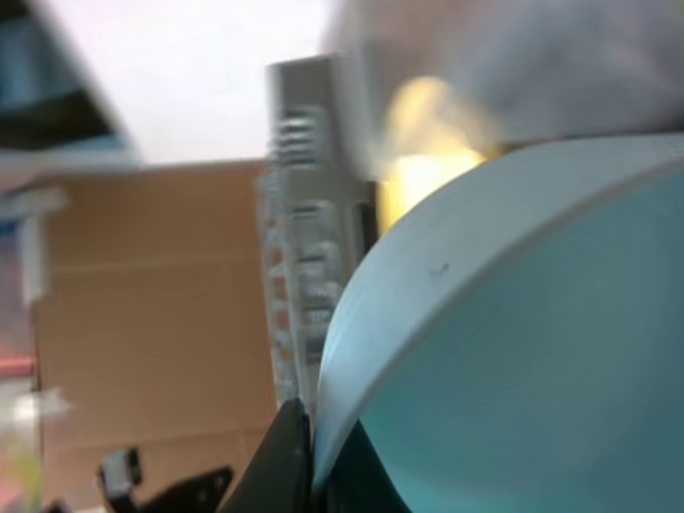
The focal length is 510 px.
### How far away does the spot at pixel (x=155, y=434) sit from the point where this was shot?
Around 110 centimetres.

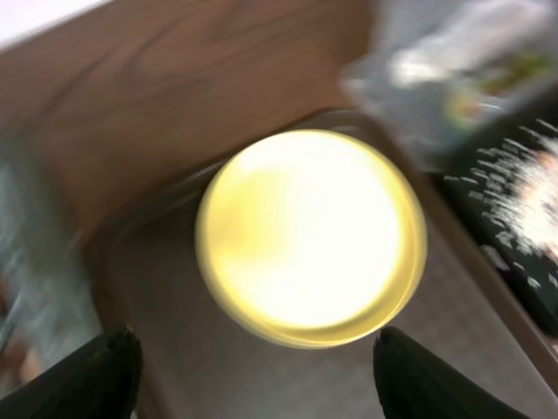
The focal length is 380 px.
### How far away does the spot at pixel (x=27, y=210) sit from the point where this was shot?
Around 26 centimetres.

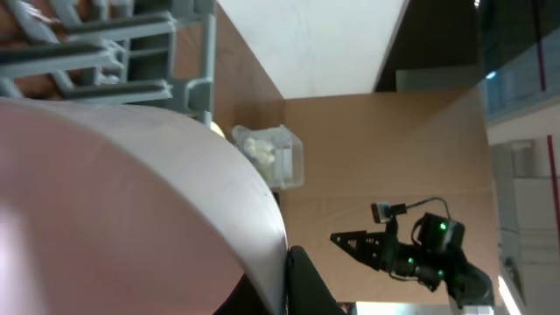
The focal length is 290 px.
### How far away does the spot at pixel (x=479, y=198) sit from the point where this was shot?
Around 109 centimetres.

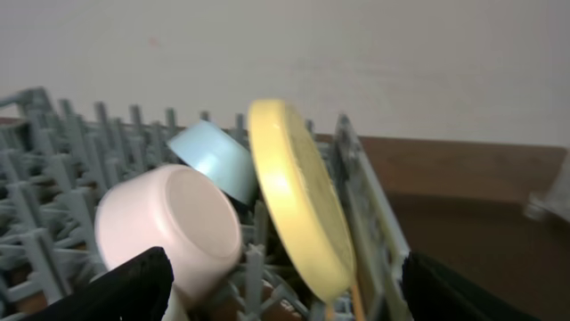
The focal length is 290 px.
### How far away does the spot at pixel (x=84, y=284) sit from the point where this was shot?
Around 26 centimetres.

